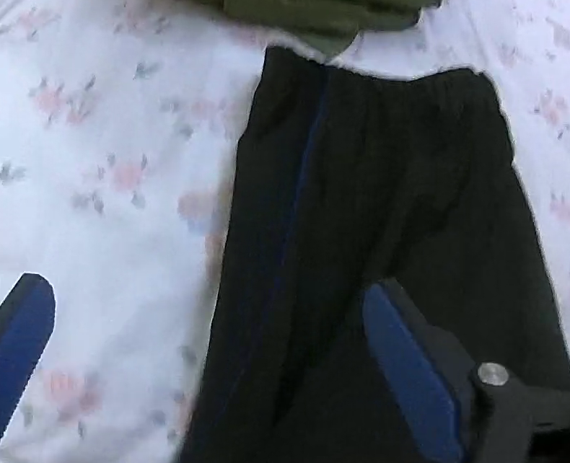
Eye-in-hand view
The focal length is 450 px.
Prompt: Compare the surface at (216, 461) with the surface at (509, 239): which one is closer to the camera?
Response: The surface at (216, 461)

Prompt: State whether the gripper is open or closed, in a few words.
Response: The gripper is open.

Prompt: The surface at (251, 48): more than 45 cm from the lens or not?
Response: No

Prompt: Less than 60 cm between the lens and the surface at (330, 186)?
Response: Yes

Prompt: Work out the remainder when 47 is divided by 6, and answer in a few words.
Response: The remainder is 5.

Prompt: Depth check: is the white floral-print bed sheet at (76, 148) in front of the surface at (148, 349) from the camera's point of view?
Response: No

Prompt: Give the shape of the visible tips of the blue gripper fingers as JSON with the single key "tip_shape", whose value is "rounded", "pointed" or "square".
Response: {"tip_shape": "rounded"}

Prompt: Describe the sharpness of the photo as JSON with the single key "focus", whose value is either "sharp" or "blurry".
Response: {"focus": "blurry"}

